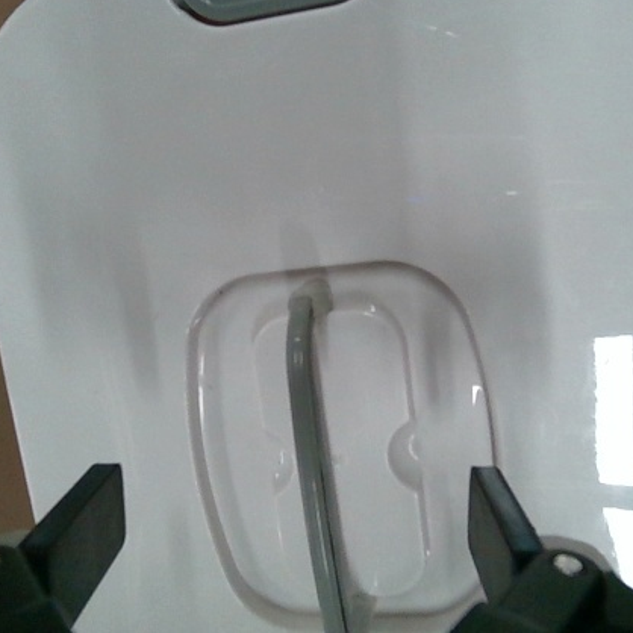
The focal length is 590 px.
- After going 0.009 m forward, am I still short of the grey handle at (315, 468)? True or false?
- true
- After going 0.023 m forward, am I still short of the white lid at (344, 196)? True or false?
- false
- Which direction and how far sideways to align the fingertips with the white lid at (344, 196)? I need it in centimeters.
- 1.3 cm to the right
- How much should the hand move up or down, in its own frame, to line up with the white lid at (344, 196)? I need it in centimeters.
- 8.4 cm up
